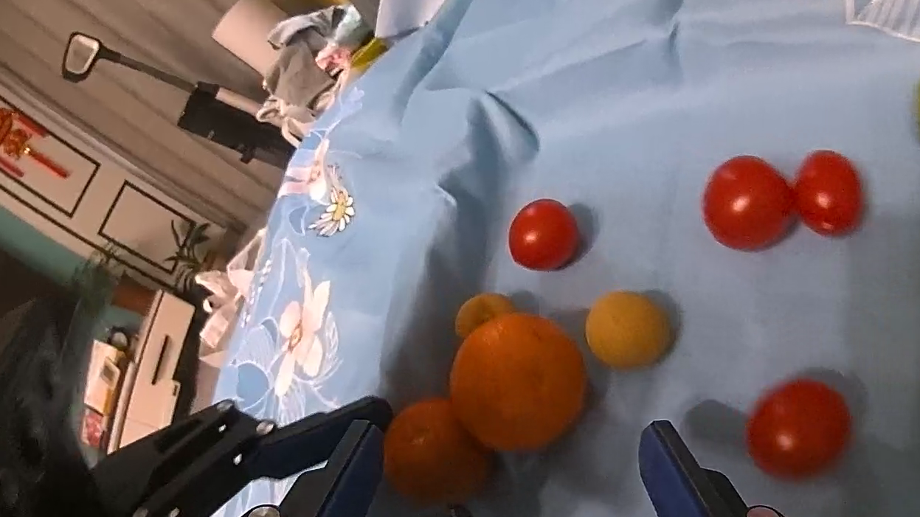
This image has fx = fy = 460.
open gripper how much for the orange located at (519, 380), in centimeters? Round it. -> It measures about 5 centimeters.
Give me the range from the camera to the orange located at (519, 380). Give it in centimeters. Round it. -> Roughly 14 centimeters.
